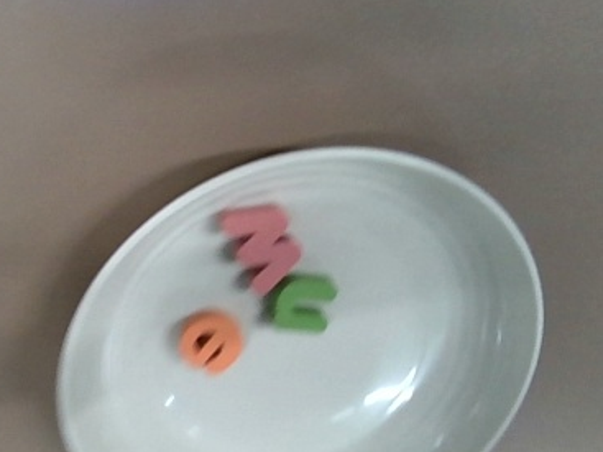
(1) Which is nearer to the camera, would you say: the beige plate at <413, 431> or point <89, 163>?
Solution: point <89, 163>
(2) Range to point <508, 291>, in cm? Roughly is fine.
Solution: roughly 27 centimeters
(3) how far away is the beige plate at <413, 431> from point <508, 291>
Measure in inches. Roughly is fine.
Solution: roughly 3 inches
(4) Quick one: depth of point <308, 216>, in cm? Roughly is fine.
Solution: roughly 24 centimeters
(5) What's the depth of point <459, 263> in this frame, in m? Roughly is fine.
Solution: roughly 0.27 meters
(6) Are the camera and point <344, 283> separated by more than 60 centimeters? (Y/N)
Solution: N
